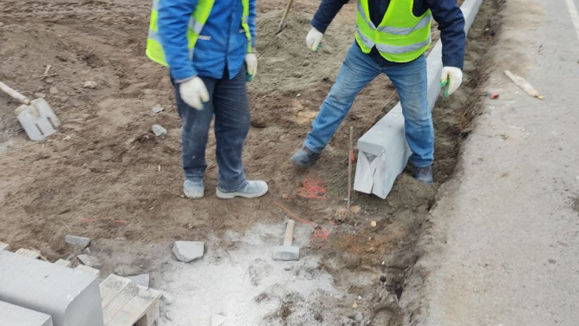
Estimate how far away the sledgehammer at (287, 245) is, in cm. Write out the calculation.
Opposite edges: (289, 219), (288, 261)
Physical size across the view ≈ 25.8 cm
Size in the image = √((289 − 288)² + (261 − 219)²) = 42 px
Focal length ≈ 510 px
Distance = focal length × physical size / size in the image = 510 × 25.8 / 42 = 313.3 cm
